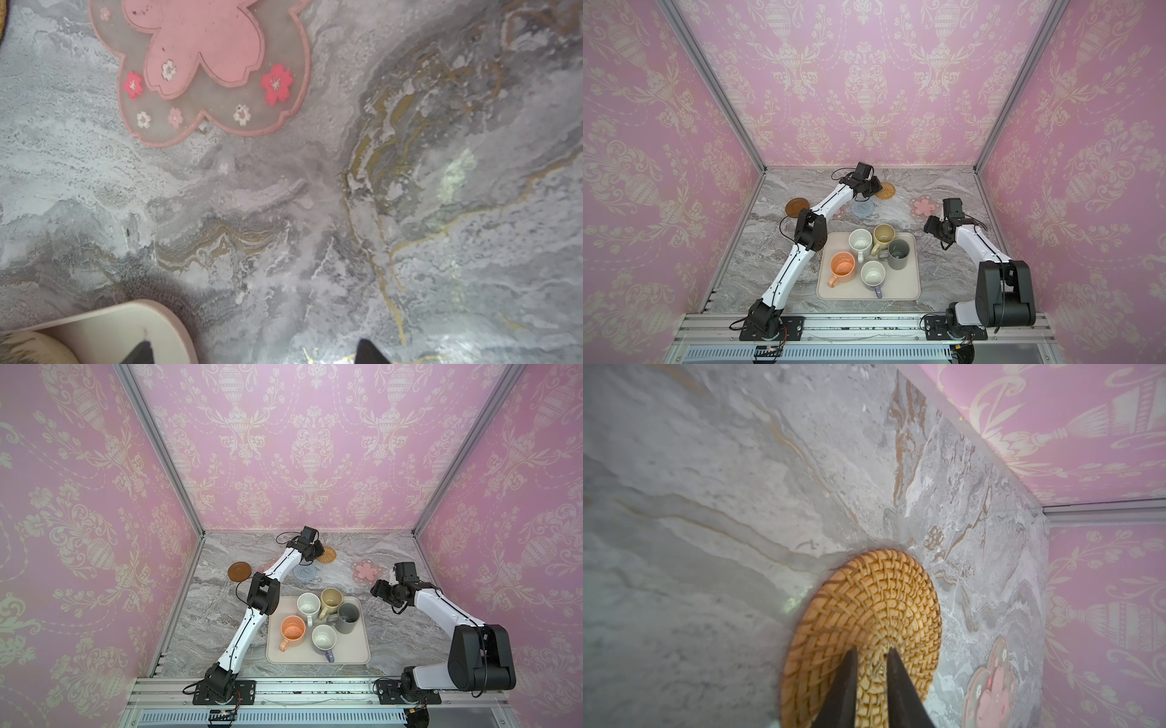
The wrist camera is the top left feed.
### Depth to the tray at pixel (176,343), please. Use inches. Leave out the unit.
6.5

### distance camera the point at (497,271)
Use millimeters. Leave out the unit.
135

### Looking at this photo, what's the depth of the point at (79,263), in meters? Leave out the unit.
0.185

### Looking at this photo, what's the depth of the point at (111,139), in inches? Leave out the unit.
6.9

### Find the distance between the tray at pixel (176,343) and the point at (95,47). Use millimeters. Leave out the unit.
184

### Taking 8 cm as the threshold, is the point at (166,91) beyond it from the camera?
Yep.

